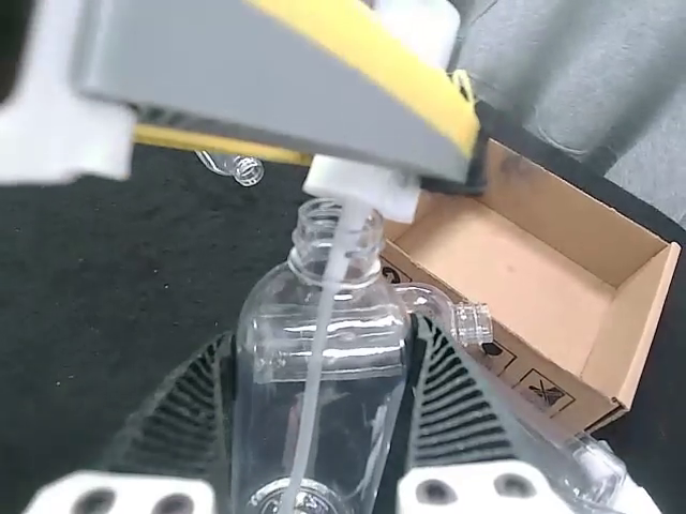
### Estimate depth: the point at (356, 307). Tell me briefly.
Estimated at 11.7 cm.

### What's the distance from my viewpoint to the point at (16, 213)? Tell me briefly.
26.3 cm.

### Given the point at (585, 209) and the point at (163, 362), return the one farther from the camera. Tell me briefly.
The point at (585, 209) is the more distant one.

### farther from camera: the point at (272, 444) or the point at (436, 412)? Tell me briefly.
The point at (272, 444).

